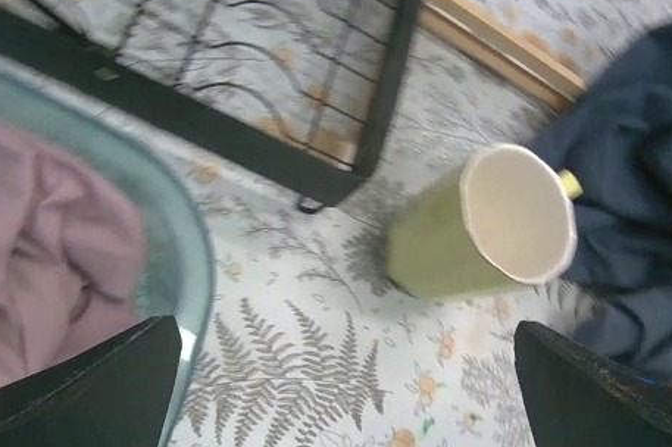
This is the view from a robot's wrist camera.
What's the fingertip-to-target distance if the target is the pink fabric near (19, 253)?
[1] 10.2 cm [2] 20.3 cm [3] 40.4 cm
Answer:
2
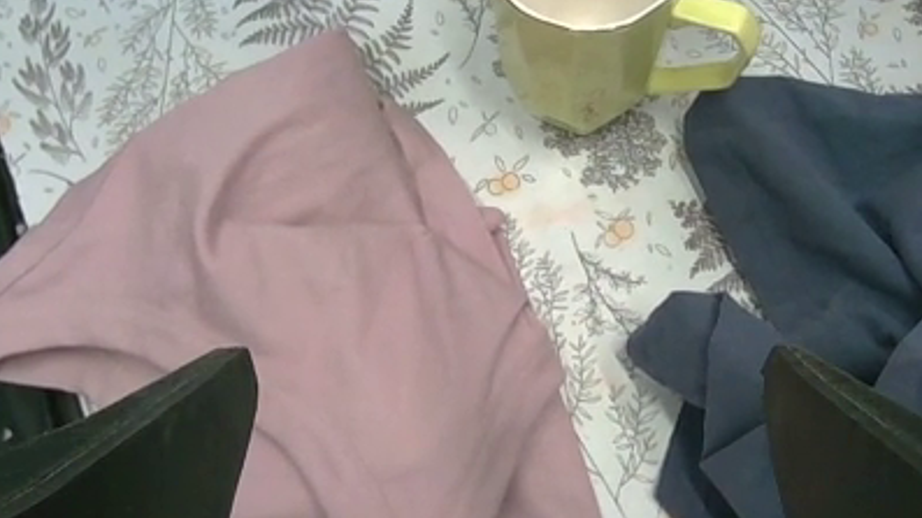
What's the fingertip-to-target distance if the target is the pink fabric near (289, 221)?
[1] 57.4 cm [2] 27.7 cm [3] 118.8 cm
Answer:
2
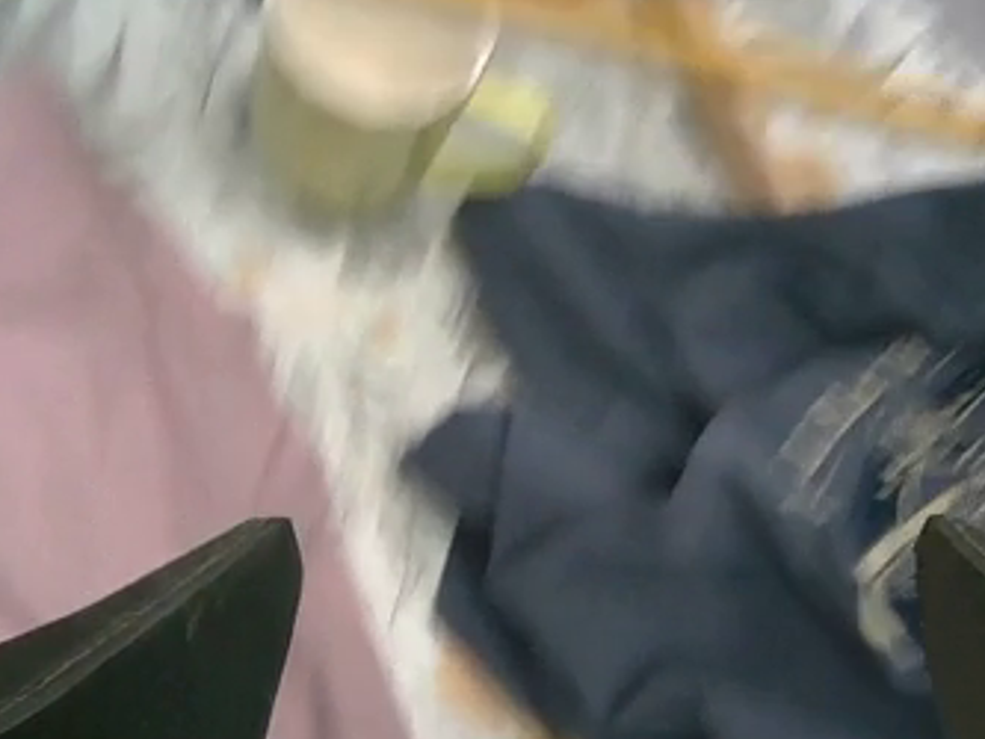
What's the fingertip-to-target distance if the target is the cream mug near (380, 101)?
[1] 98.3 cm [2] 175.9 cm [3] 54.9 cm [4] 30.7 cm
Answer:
4
